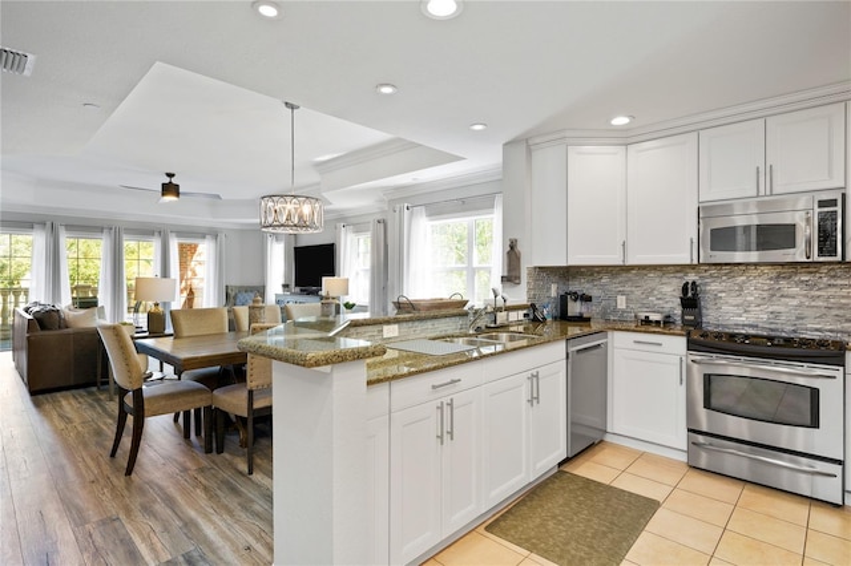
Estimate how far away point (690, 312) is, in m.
3.344
